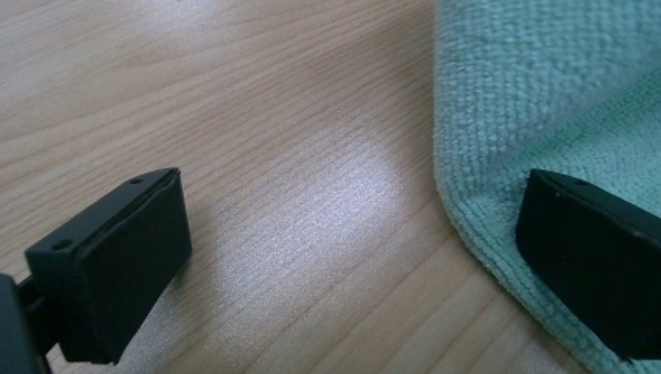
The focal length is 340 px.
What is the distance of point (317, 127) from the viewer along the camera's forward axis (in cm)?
11.2

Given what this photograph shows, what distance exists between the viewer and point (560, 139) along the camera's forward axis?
0.09 m

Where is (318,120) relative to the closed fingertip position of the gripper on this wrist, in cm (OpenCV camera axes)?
(-1.4, -2.9, 0.0)

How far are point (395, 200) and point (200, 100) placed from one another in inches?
2.88

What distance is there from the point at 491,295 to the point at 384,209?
0.04 m

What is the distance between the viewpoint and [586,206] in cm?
6.6

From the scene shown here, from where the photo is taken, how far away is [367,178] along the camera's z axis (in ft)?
0.34

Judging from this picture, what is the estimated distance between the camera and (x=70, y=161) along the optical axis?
10.4 centimetres

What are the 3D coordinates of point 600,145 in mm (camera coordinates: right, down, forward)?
(78, -12, 96)

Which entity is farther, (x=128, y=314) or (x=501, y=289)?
(x=501, y=289)

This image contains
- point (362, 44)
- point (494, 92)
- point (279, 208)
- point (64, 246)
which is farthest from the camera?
point (362, 44)

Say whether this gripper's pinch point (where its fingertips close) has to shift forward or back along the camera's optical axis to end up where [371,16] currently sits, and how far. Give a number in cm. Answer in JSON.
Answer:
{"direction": "forward", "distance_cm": 2.1}

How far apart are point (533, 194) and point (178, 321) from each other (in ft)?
0.31

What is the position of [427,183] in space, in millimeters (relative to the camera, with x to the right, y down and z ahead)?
(31, -1, 105)

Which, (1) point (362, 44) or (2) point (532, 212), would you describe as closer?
(2) point (532, 212)

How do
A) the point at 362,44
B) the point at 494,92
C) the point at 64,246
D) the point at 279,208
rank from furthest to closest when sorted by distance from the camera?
the point at 362,44 → the point at 279,208 → the point at 494,92 → the point at 64,246

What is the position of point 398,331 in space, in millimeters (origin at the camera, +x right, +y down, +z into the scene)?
(18, 38, 88)

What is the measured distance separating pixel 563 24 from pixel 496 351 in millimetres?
79

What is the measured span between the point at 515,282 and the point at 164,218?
84 millimetres

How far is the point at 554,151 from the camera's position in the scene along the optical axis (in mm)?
93

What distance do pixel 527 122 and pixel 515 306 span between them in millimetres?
49

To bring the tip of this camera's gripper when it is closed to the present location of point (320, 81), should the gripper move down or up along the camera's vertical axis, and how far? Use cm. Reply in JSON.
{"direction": "up", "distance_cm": 4.4}

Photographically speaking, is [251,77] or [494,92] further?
[251,77]

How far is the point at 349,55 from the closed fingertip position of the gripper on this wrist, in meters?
0.06

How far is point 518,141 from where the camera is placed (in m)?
0.08

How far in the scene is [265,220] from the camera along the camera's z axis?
99mm

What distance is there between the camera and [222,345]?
8.5cm
